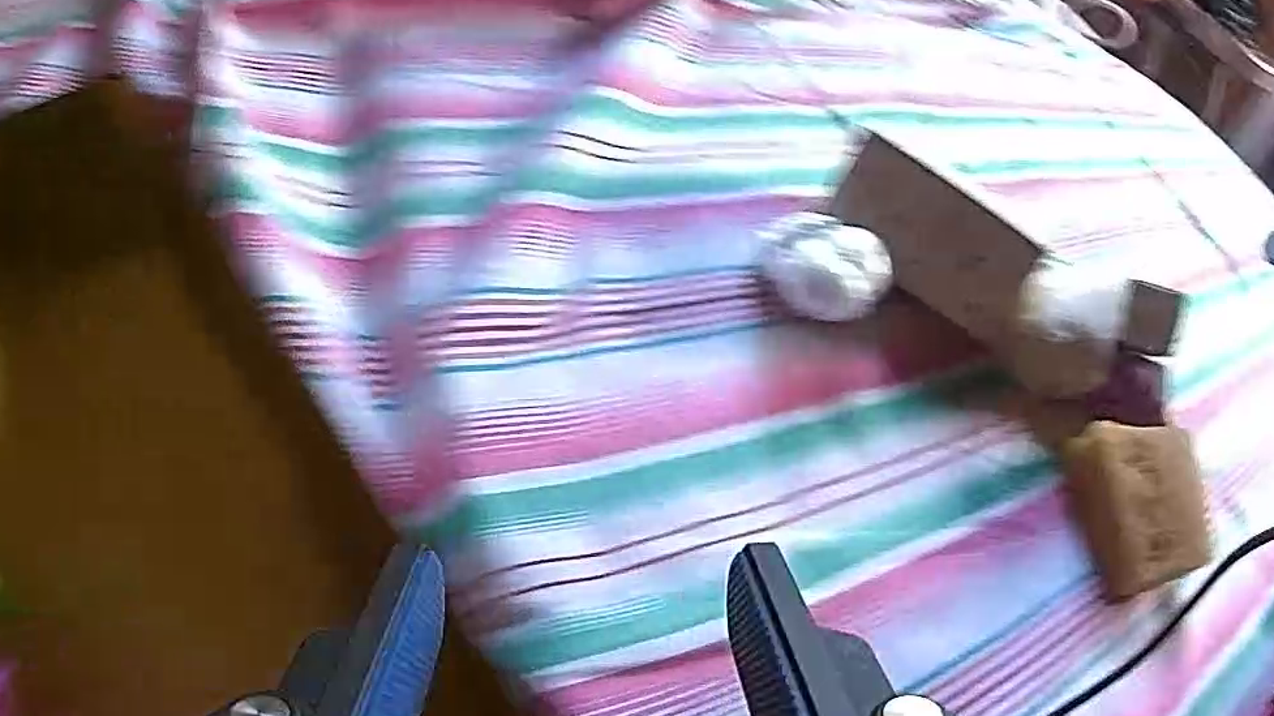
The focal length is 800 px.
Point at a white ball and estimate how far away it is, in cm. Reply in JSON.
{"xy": [823, 266], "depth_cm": 29.5}
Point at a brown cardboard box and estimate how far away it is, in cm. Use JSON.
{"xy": [939, 234], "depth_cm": 32.0}
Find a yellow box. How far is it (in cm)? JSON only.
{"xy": [106, 378], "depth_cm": 23.9}
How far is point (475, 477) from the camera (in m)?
0.241
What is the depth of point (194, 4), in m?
0.364
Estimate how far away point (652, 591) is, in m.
0.231
